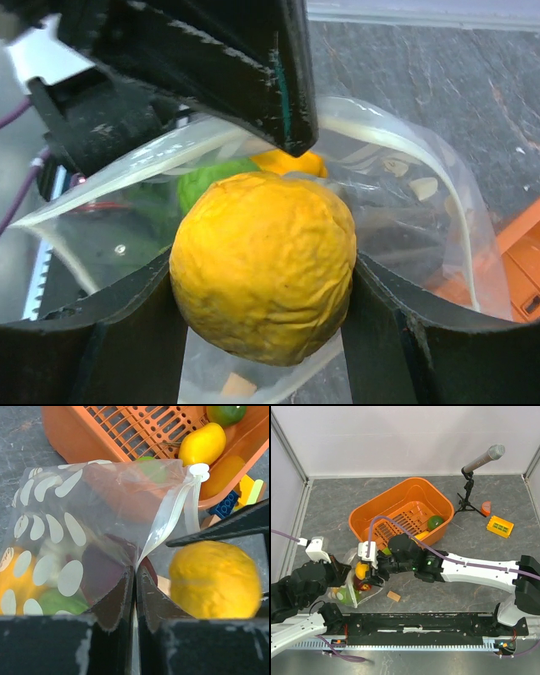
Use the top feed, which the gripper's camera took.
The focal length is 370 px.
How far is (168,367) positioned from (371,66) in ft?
1.440

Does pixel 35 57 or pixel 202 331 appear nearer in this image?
pixel 202 331

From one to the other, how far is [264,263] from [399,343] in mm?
35

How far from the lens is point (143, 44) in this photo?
105 millimetres

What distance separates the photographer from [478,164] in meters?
0.411

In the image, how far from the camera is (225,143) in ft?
0.486

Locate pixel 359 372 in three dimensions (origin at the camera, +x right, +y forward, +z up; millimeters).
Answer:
(26, 104, -49)

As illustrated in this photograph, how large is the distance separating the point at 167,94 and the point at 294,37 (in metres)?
0.042

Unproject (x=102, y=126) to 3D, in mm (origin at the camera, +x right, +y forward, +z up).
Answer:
(-114, 248, 51)

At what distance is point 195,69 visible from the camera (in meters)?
0.111

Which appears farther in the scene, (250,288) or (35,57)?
(35,57)

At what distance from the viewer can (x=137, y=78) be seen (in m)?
0.107

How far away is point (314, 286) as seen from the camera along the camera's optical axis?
9.2 cm

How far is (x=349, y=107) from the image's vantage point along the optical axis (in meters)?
0.131

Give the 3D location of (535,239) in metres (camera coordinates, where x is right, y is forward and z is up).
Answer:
(0.258, 0.354, -0.037)

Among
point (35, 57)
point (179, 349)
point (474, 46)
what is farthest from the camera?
point (474, 46)

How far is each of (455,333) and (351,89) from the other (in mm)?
422

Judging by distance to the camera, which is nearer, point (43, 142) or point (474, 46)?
point (43, 142)

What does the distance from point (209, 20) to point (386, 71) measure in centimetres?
40.1

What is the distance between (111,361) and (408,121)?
426mm

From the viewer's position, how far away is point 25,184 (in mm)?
360

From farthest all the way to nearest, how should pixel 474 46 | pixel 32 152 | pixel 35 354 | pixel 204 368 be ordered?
1. pixel 474 46
2. pixel 32 152
3. pixel 204 368
4. pixel 35 354

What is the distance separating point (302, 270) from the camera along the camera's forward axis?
91mm
